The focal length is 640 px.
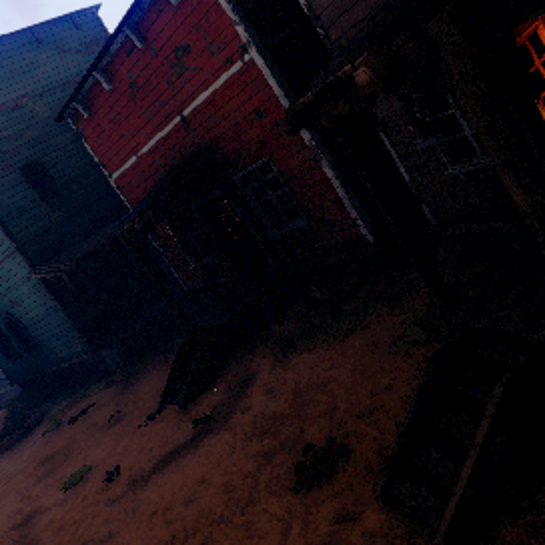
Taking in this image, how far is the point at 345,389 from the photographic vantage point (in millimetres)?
8784

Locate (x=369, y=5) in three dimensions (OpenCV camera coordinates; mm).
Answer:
(1221, -3379, 8123)

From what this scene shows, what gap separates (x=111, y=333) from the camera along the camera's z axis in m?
19.2

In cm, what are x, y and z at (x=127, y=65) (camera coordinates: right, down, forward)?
(-319, -452, 1402)

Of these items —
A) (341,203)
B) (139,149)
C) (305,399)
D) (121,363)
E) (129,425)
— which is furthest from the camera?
(121,363)

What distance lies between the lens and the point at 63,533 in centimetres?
1068

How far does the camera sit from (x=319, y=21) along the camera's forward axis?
30.9 ft

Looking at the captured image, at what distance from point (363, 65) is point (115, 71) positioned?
11317 mm

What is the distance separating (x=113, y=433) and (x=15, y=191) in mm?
9849

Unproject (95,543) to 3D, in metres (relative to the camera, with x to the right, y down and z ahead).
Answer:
(-2.67, 4.08, 9.62)

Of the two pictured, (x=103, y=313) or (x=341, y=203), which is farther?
(x=103, y=313)

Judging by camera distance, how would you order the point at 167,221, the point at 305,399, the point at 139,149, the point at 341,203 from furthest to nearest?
1. the point at 139,149
2. the point at 167,221
3. the point at 341,203
4. the point at 305,399

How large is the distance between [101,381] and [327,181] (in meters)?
11.5

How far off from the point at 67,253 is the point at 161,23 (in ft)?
31.9

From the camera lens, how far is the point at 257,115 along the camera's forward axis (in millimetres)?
12026

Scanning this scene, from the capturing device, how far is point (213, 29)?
1150 cm

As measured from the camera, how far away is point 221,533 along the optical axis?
7.71 m

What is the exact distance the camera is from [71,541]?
33.5ft

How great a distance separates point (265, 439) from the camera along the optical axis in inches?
364

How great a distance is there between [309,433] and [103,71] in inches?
405

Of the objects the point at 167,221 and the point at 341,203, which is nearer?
the point at 341,203

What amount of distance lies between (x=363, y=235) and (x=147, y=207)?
14.6 ft

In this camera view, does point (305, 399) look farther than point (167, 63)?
No
